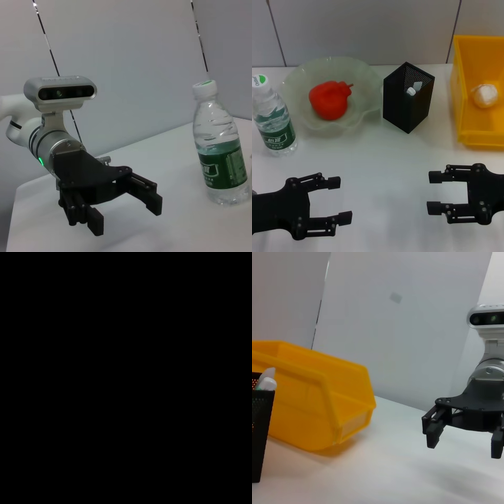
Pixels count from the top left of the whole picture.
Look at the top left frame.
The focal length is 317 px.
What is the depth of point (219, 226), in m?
0.421
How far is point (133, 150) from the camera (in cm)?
83.5
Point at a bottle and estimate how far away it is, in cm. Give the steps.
Pixel: (219, 152)
Endpoints: (204, 82), (230, 204)
Span in the image = sqrt((230 - 204)^2 + (204 - 82)^2) = 125 px
Physical span ≈ 17.9 cm
Depth = focal length * physical span / span in the image = 317 * 17.9 / 125 = 45.4 cm
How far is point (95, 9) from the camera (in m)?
0.822
